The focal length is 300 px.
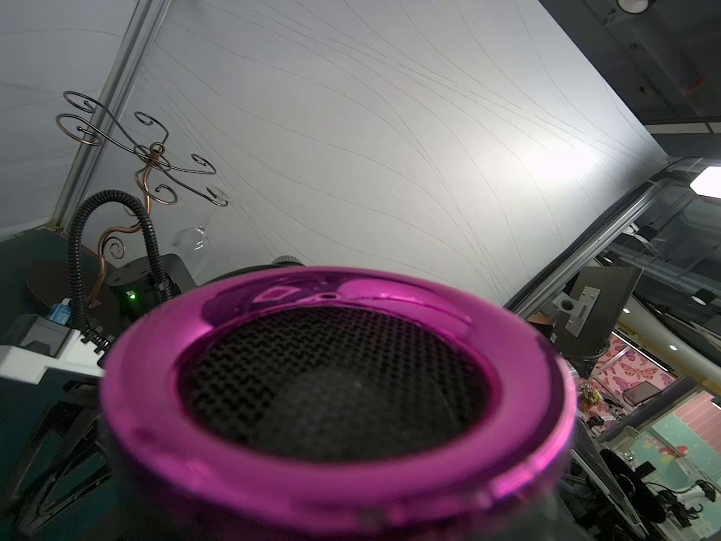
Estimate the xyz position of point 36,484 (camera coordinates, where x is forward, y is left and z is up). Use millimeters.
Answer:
(220, 260, -161)

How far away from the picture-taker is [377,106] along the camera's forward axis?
63.6cm

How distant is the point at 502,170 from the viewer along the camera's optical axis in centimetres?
70.8

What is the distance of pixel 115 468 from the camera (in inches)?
3.53

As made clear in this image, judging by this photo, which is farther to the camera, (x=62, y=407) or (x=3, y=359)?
(x=62, y=407)

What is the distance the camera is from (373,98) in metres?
0.630

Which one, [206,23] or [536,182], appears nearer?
[206,23]

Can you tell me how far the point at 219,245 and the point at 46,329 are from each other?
1.727 feet

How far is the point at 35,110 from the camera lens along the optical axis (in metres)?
0.437

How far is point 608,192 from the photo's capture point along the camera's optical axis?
2.456 ft

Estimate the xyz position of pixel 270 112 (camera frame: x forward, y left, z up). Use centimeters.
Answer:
(62.0, 19.3, 31.7)

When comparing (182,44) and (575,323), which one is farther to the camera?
(575,323)

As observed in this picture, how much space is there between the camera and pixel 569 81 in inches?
25.79

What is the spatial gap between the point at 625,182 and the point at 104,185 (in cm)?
118.4

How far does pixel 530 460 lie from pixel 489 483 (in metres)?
0.011

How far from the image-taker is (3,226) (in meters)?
0.503

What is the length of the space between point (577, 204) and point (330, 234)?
0.572 m
